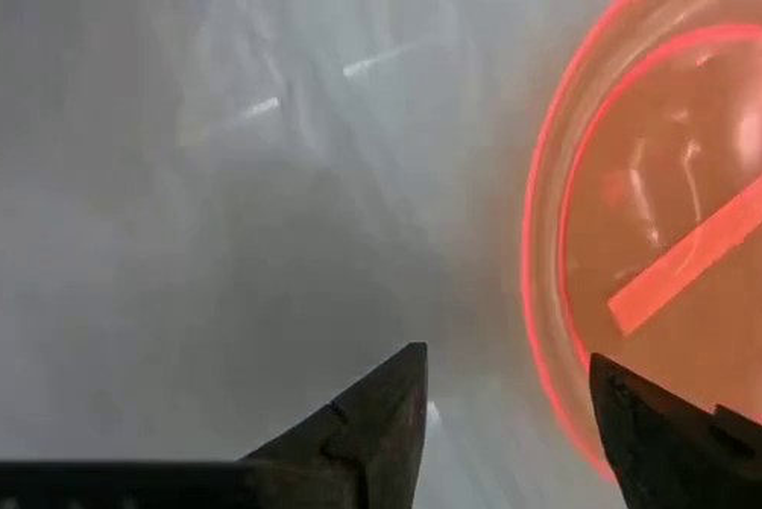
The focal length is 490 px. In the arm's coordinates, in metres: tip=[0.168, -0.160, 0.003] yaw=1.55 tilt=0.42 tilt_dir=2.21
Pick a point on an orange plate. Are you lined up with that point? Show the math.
Orange plate: at (726, 259)
Where the gripper would land: (468, 338)
Offset right in the image ≈ 0.086 m
Offset up in the image ≈ 0.019 m
Image right, in the arm's axes = (cos(yaw), sin(yaw)) = (cos(1.55), sin(1.55)) = (0.021, 1.000)
Image up, in the arm's axes = (-sin(yaw), cos(yaw)) = (-1.000, 0.021)
Move = offset right · image right + offset up · image up = 0.086 · (0.021, 1.000) + 0.019 · (-1.000, 0.021) = (-0.017, 0.086) m
Goal = tip + move = (0.168, -0.160) + (-0.017, 0.086) = (0.151, -0.074) m
Length of the move = √((-0.017)² + 0.086²) = 0.088 m
Lined up (within 0.02 m)? 0.088 ≥ 0.02, so no
